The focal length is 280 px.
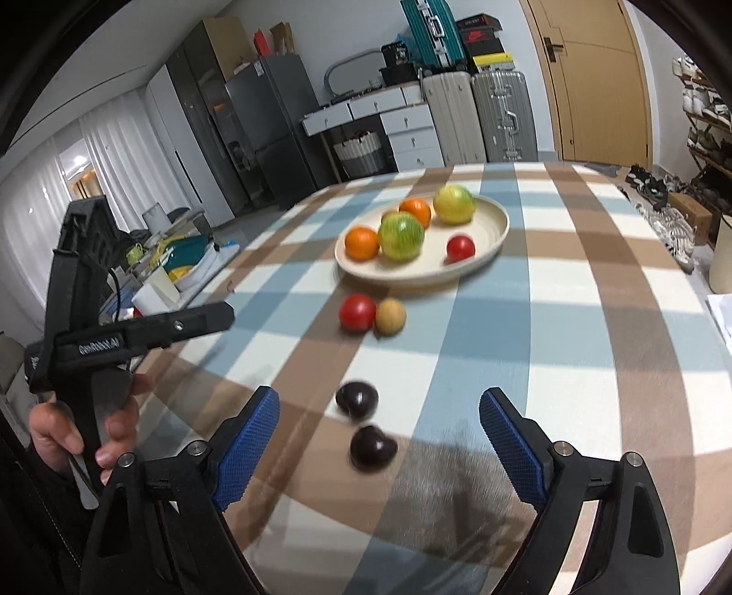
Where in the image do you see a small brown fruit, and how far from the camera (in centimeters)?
[390,316], 21.5 centimeters

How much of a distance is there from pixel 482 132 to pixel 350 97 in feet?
3.241

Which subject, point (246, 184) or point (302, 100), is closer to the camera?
point (302, 100)

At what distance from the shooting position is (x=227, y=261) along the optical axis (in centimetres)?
82.0

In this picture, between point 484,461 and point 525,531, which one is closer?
point 525,531

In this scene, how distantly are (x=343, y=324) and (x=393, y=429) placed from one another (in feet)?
0.331

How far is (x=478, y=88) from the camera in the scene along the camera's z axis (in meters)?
1.200

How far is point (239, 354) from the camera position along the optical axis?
0.884 feet

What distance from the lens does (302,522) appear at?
13.2cm

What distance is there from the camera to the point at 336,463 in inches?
6.25

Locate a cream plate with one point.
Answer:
(497, 229)

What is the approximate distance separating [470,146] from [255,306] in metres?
1.787

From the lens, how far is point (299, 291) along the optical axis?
0.324 meters

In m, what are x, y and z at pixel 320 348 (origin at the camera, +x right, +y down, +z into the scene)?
(-0.052, 0.027, 0.241)

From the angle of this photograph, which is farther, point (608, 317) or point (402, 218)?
point (402, 218)

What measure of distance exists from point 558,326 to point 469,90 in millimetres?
1791

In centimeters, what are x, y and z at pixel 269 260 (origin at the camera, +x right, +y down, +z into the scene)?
(-18.0, -9.2, 42.7)

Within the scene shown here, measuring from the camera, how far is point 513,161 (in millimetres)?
1463

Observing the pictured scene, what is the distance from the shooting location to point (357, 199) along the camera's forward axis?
52.3 centimetres

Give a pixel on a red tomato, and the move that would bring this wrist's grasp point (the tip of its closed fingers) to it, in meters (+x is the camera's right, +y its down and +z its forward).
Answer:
(460, 247), offset (0.073, -0.100, 0.116)
